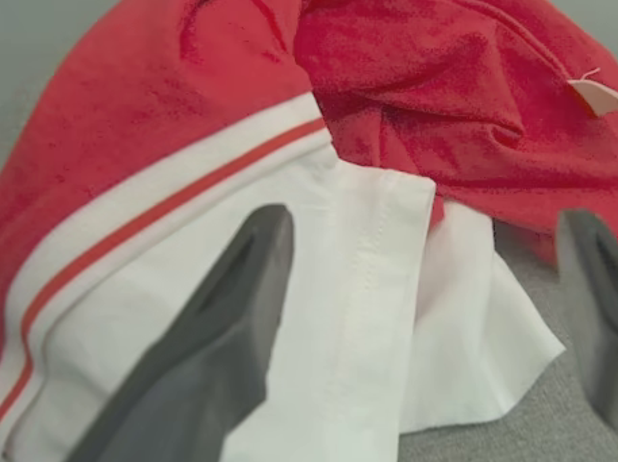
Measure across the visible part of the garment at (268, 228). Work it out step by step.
Real size: about 16.6 cm
Edges: (54, 74), (512, 404)
Apparent size = sqrt((512 - 54)^2 + (404 - 74)^2) = 565 px
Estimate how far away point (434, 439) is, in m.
0.199
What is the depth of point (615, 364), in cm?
8.3
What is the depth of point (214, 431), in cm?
7.7
